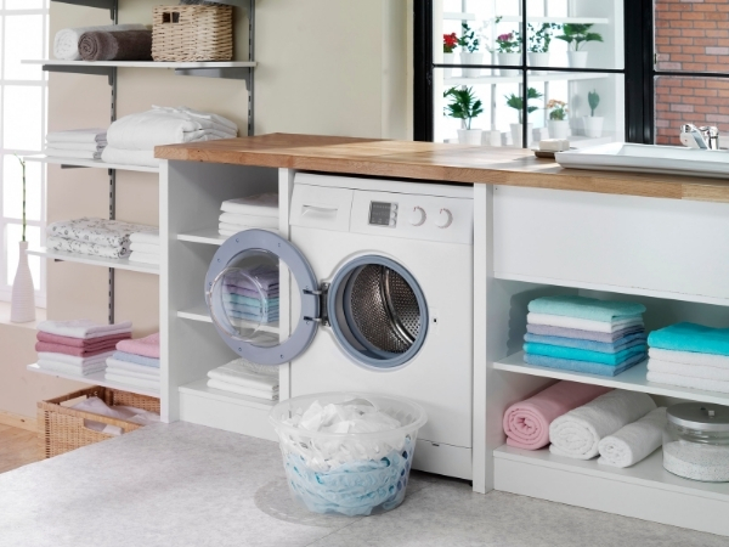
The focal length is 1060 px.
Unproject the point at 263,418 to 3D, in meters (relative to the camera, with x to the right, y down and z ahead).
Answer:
(-0.33, 0.47, 3.48)

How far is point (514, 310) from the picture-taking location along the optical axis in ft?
10.1

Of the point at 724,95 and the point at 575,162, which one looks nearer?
the point at 575,162

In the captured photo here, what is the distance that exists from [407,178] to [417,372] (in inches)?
22.7

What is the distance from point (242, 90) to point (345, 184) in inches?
45.0

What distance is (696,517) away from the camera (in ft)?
9.01

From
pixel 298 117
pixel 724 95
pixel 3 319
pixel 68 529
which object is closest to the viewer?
pixel 68 529

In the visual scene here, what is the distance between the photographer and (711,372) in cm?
272

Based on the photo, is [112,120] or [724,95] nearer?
[724,95]

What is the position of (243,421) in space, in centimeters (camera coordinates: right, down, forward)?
(-40, 49, 353)

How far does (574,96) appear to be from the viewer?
3.62 metres

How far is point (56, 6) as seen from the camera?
467 centimetres

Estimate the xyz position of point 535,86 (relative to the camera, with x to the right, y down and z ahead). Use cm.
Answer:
(60, -65, 371)

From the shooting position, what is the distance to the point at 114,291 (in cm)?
469

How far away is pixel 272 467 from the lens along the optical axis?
3211mm

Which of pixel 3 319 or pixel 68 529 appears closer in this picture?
pixel 68 529

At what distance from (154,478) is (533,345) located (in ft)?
3.83

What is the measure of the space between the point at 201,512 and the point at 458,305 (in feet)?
2.96

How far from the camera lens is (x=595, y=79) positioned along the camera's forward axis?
140 inches

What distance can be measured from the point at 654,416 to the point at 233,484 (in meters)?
1.24

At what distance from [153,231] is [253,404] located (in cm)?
99

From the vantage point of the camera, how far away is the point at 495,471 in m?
3.03

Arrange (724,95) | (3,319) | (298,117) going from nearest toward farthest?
(724,95)
(298,117)
(3,319)
